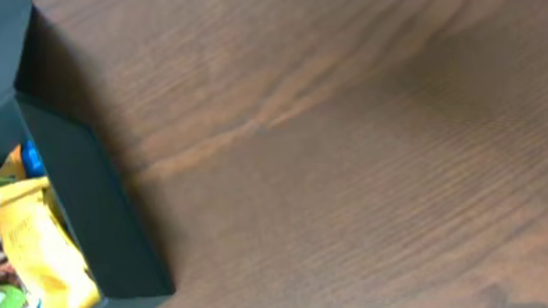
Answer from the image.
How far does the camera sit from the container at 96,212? Around 35.9 centimetres.
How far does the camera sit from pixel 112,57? Around 45.2 centimetres.
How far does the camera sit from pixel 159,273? Around 36.8 centimetres.
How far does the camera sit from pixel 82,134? Around 41.6 centimetres.
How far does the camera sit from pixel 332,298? Around 32.0 centimetres.
